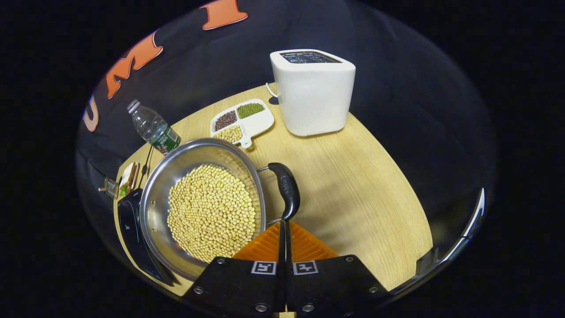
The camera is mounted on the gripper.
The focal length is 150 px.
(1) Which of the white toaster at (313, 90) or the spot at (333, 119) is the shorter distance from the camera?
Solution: I'd say the white toaster at (313, 90).
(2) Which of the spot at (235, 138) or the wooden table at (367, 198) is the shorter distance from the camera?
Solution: I'd say the wooden table at (367, 198).
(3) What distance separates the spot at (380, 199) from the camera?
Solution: Roughly 17.0 centimetres from the viewpoint.
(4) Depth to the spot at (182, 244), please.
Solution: 16.5 centimetres or so.
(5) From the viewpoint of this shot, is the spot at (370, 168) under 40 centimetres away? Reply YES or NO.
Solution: YES
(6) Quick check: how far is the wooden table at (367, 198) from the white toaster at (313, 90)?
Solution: Around 19.0 centimetres.
